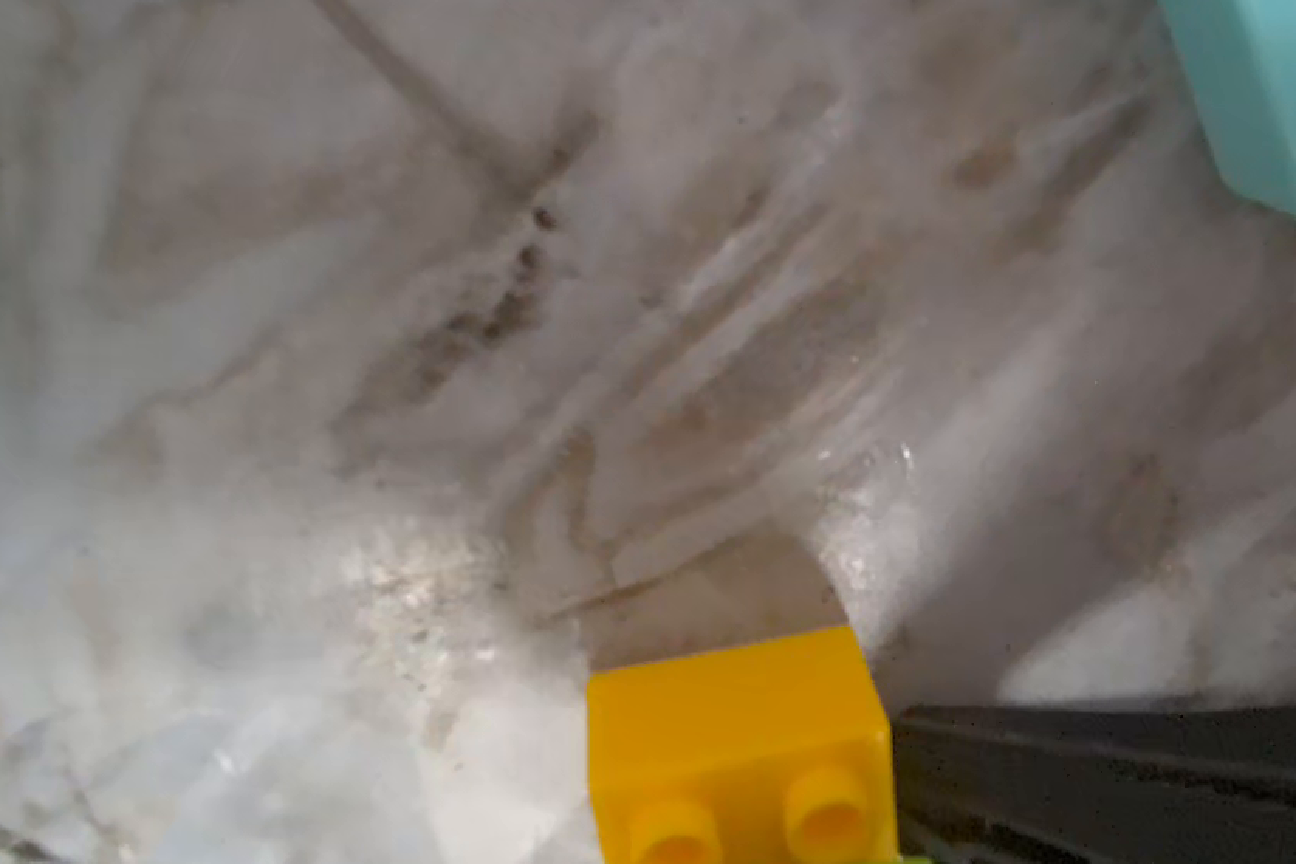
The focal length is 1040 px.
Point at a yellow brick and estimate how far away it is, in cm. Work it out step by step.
Position in the image: (739, 747)
Edge pixels: (588, 780), (887, 741)
Size in pixels = √((887 - 588)² + (780 - 741)²) = 302 px
True size ≈ 3.1 cm
Distance = focal length × true size / size in pixels = 1040 × 3.1 / 302 = 10.7 cm
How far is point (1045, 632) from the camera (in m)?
0.13
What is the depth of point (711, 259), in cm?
10.3
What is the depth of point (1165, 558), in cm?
12.9
